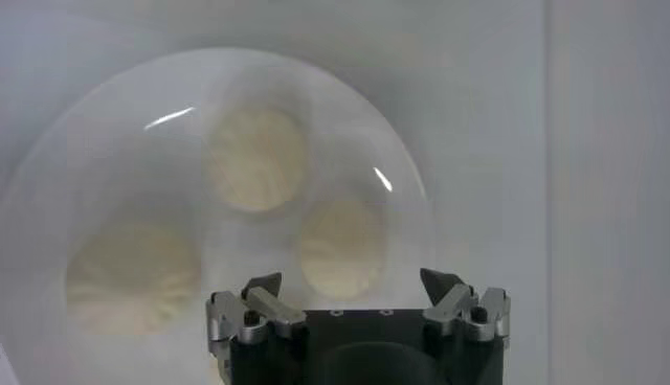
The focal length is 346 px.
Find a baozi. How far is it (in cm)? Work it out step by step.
Position in the image: (341, 248)
Endpoints: (343, 198), (343, 299)
Apparent span = 299 − 198 = 101 px
True span ≈ 8.8 cm
Distance = focal length × true span ÷ apparent span = 346 × 8.8 ÷ 101 = 30.1 cm
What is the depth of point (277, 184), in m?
0.283
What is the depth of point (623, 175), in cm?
43.3
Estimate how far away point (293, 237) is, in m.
0.288
